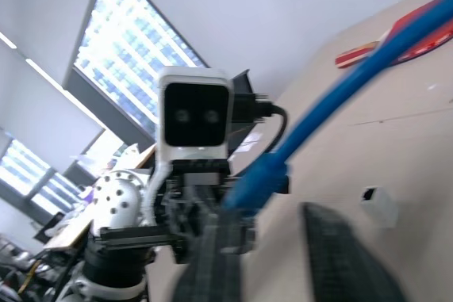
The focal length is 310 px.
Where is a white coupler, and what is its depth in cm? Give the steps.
Location: (378, 207)
Opposite edges: (365, 190), (395, 224)
Apparent size = √((395 − 365)² + (224 − 190)²) = 45 px
Real size ≈ 3.6 cm
Distance from the camera = focal length × real size ÷ apparent size = 310 × 3.6 ÷ 45 = 24.8 cm
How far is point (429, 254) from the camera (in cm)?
21.6
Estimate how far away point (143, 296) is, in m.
0.311
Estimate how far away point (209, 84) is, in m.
0.195
